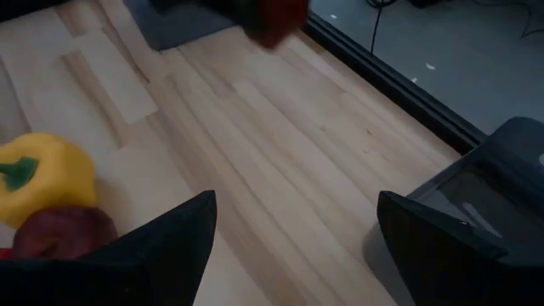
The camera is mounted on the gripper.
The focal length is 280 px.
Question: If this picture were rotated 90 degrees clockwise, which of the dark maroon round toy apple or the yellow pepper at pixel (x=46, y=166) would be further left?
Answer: the dark maroon round toy apple

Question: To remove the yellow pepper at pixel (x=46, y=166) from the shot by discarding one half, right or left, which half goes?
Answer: left

